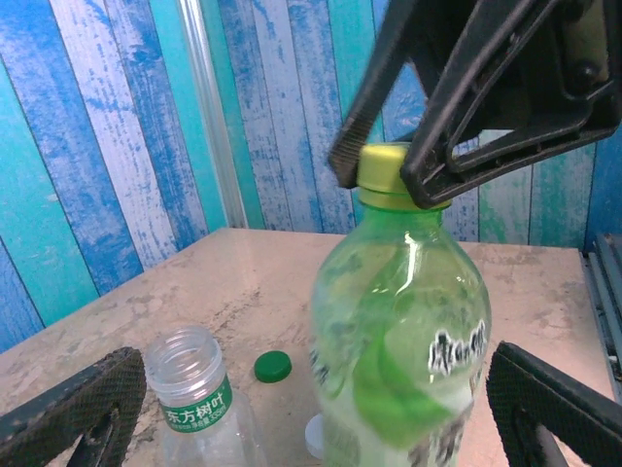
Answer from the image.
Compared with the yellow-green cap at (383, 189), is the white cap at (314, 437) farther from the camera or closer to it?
Farther
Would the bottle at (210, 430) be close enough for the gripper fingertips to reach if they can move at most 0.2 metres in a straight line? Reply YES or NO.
YES
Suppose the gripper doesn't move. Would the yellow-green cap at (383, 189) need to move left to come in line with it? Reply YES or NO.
YES
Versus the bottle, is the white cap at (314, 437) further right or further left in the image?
Right
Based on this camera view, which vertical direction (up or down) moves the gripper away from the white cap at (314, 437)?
Up
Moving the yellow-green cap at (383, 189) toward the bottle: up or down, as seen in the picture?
Down
